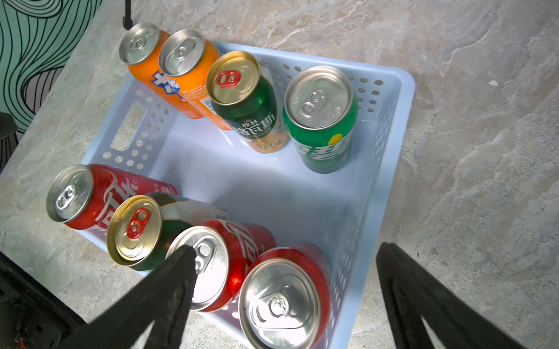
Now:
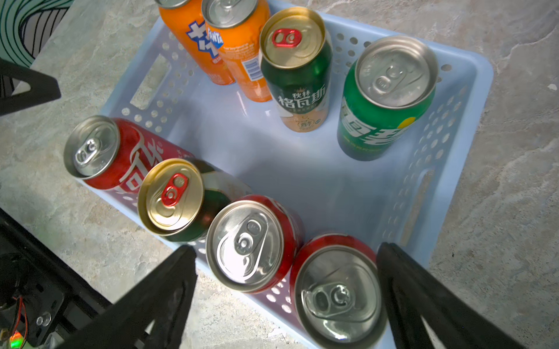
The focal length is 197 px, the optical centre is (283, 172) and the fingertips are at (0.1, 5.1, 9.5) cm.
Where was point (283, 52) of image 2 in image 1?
[226, 91]
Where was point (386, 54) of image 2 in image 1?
[310, 82]
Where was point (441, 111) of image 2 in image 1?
[384, 120]
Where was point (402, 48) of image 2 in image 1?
[322, 75]
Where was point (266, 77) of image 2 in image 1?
[217, 113]
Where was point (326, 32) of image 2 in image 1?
[261, 68]
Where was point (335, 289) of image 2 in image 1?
[272, 300]
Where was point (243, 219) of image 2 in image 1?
[195, 244]
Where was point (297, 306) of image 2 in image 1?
[242, 319]
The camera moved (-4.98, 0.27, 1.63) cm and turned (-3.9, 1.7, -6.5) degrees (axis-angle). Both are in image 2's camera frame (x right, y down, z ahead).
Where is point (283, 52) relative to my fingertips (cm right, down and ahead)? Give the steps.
Match in image 1: (226, 91)
Lens distortion: small
Corrected for the turn = (226, 91) rotated by (3.9, -1.7, 6.5) degrees = (228, 67)
Disparity in x = 228 − 283 = -55 px
Pixels from centre = 228 − 283 = -55 px
Depth = (focal length × move right − pixels from centre × move ahead) ÷ disparity = (197 × (-4.98) − (-55) × 1.63) ÷ (-55) = (-981.06 − (-89.65)) ÷ (-55) = -891.41 ÷ (-55) = 16.2 cm
Right of the camera ≈ 0.0 cm
Down from the camera ≈ -9.2 cm
From the fingertips = (right, down, depth) − fingertips = (0.0, -9.2, 16.2) − (0.1, 5.1, 9.5) = (-0.1, -14.3, 6.7) cm
Is that point where the fingertips would close? no
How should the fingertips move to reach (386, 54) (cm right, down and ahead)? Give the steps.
Match in image 1: (310, 82)
Lens distortion: small
Corrected for the turn = (310, 82) rotated by (3.9, -1.7, 6.5) degrees = (316, 69)
Disparity in x = 316 − 386 = -70 px
Pixels from centre = 316 − 283 = 33 px
Depth = (focal length × move right − pixels from centre × move ahead) ÷ disparity = (197 × (-4.98) − 33 × 1.63) ÷ (-70) = (-981.06 − 53.79) ÷ (-70) = -1034.85 ÷ (-70) = 14.8 cm
Right of the camera ≈ 7.8 cm
Down from the camera ≈ -8.4 cm
From the fingertips = (right, down, depth) − fingertips = (7.8, -8.4, 14.8) − (0.1, 5.1, 9.5) = (7.7, -13.5, 5.3) cm
Is that point where the fingertips would close? no
